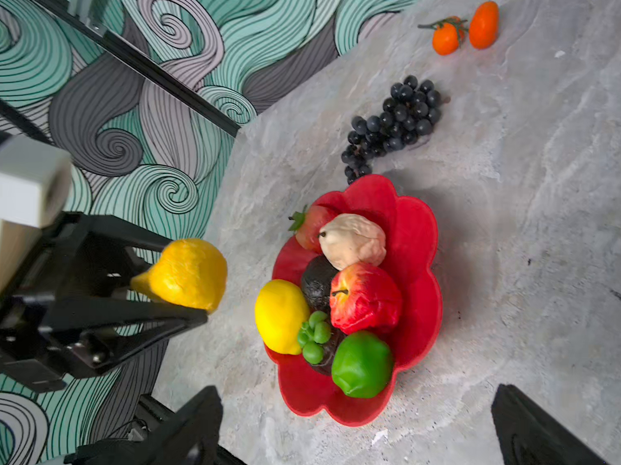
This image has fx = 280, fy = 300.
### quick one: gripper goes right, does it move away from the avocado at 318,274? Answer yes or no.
yes

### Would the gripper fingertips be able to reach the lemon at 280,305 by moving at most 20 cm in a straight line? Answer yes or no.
no

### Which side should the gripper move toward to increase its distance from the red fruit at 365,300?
left

